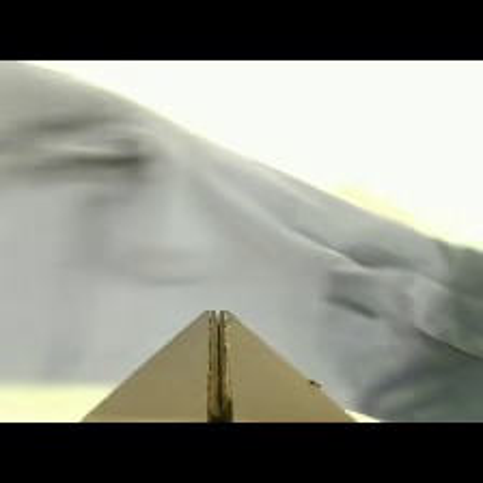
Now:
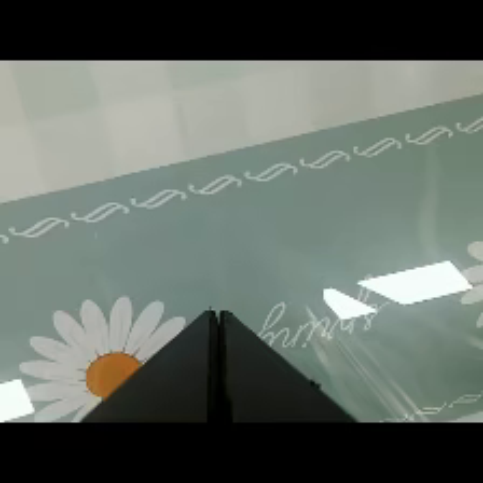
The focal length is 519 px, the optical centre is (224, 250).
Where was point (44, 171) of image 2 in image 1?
out of view
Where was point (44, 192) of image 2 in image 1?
out of view
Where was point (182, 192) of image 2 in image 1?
out of view
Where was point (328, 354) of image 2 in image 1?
out of view
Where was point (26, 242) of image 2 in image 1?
out of view
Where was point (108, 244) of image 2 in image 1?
out of view
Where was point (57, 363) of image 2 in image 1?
out of view
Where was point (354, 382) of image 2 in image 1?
out of view
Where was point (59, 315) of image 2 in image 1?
out of view
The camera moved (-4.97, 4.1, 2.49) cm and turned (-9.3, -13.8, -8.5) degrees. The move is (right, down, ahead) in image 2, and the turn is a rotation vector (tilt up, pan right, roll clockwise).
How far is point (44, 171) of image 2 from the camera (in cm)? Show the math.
Match in image 1: out of view, so can't triangulate
Depth ≈ 28.7 cm
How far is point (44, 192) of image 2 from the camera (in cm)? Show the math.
Match in image 1: out of view, so can't triangulate
Depth ≈ 29.1 cm
